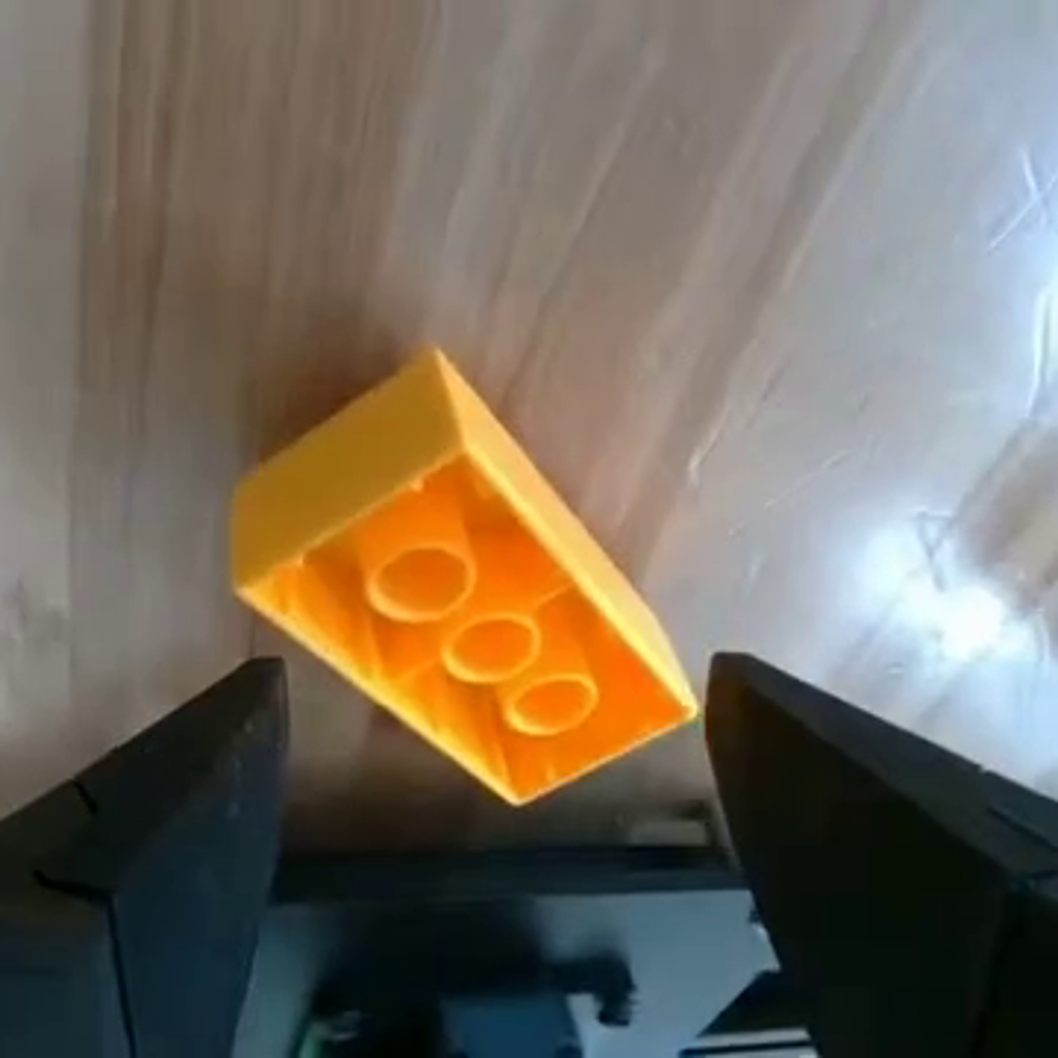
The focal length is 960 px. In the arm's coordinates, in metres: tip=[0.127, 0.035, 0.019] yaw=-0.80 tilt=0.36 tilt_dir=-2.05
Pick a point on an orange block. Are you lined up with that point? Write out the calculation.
Orange block: at (415, 556)
Going straight down, the gripper lands at: (488, 613)
Error right in the image ≈ -0.009 m
Error up in the image ≈ 0.008 m
Image right, in the arm's axes = (cos(yaw), sin(yaw)) = (cos(-0.80), sin(-0.80)) = (0.697, -0.717)
Image up, in the arm's axes = (-sin(yaw), cos(yaw)) = (0.717, 0.697)
Move = error right × image right + error up × image up = -0.009 × (0.697, -0.717) + 0.008 × (0.717, 0.697) = (-0.001, 0.012) m
Target = tip + move = (0.127, 0.035) + (-0.001, 0.012) = (0.126, 0.047) m
Distance to move = √((-0.001)² + 0.012²) = 0.012 m
Lined up (within 0.02 m)? 0.012 < 0.02, so yes
